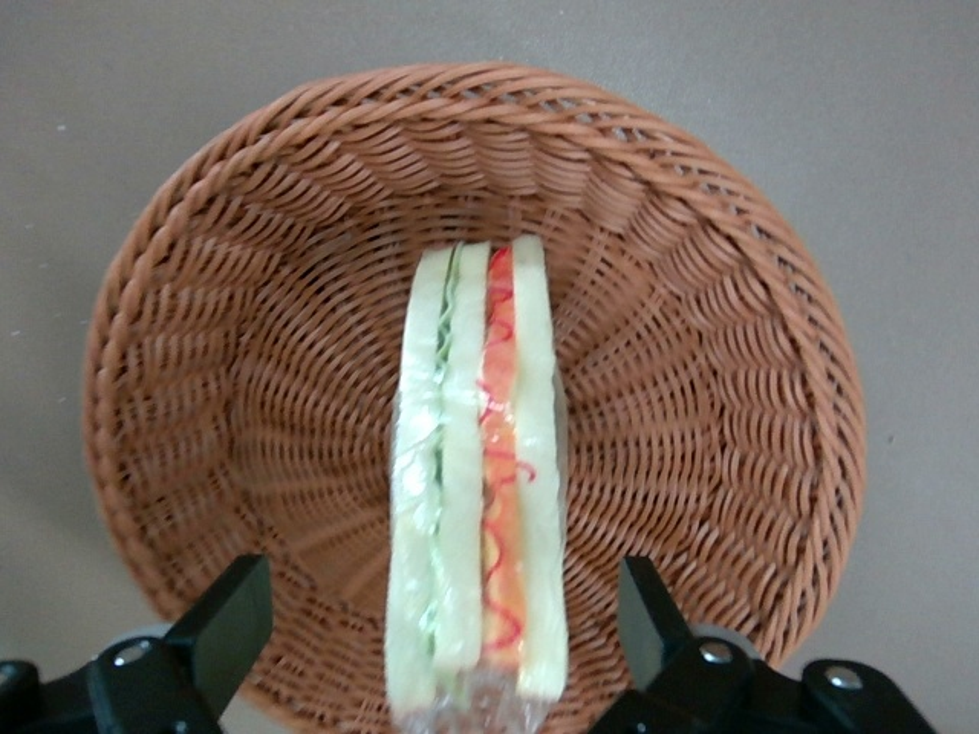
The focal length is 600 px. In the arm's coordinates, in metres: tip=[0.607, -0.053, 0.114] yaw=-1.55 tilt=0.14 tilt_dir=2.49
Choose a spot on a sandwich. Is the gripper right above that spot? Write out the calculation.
Sandwich: pixel (478, 490)
Going straight down, the gripper lands at: (449, 564)
Offset right in the image ≈ 0.006 m
Offset up in the image ≈ 0.016 m
Image right, in the arm's axes = (cos(yaw), sin(yaw)) = (cos(-1.55), sin(-1.55)) = (0.021, -1.000)
Image up, in the arm's axes = (-sin(yaw), cos(yaw)) = (1.000, 0.021)
Move = offset right × image right + offset up × image up = 0.006 × (0.021, -1.000) + 0.016 × (1.000, 0.021) = (0.016, -0.006) m
Target = tip + move = (0.607, -0.053) + (0.016, -0.006) = (0.623, -0.059) m
Distance to move = √(0.016² + (-0.006)²) = 0.017 m
Lined up (within 0.02 m)? 0.017 < 0.02, so yes
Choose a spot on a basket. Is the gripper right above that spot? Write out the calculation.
Basket: pixel (230, 306)
Going straight down, the gripper lands at: (449, 564)
Offset right in the image ≈ -0.106 m
Offset up in the image ≈ 0.056 m
Image right, in the arm's axes = (cos(yaw), sin(yaw)) = (cos(-1.55), sin(-1.55)) = (0.021, -1.000)
Image up, in the arm's axes = (-sin(yaw), cos(yaw)) = (1.000, 0.021)
Move = offset right × image right + offset up × image up = -0.106 × (0.021, -1.000) + 0.056 × (1.000, 0.021) = (0.054, 0.107) m
Target = tip + move = (0.607, -0.053) + (0.054, 0.107) = (0.661, 0.054) m
Distance to move = √(0.054² + 0.107²) = 0.120 m
Lined up (within 0.02 m)? 0.120 ≥ 0.02, so no
